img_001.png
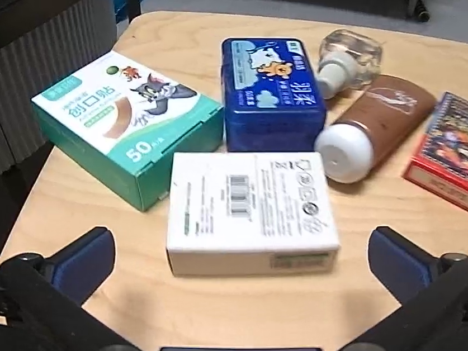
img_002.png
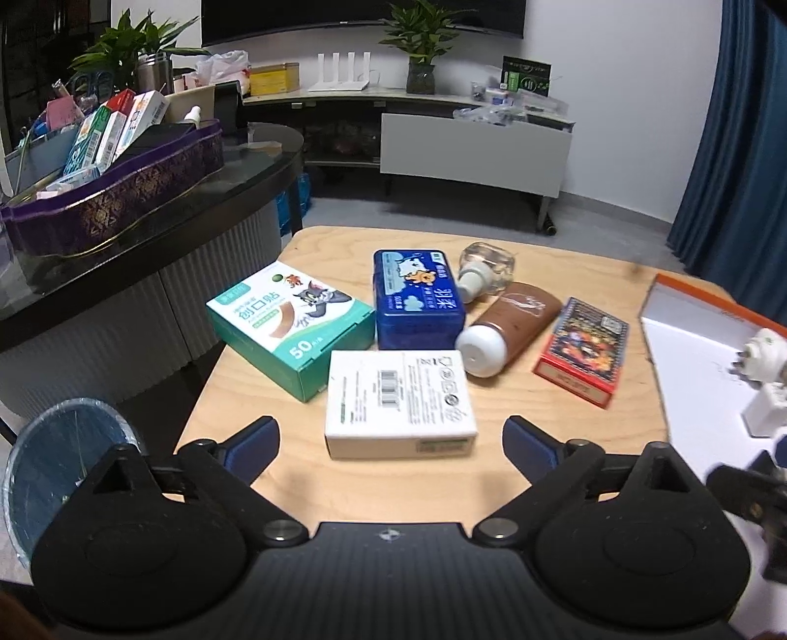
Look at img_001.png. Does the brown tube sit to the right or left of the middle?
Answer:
right
